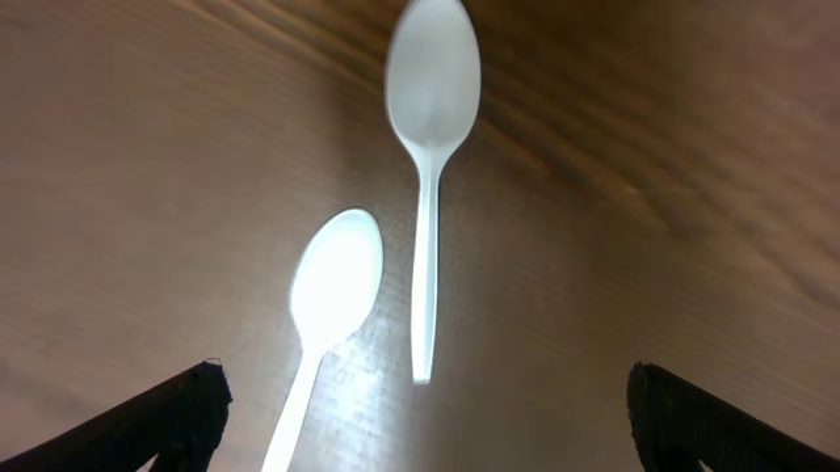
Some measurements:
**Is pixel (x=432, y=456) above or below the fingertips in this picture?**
below

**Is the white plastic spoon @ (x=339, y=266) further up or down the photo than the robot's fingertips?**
up

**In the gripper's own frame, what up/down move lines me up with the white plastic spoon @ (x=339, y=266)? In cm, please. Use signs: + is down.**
2.3

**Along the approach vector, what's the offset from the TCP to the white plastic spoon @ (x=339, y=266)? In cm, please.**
9.3

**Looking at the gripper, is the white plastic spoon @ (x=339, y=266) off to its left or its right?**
left

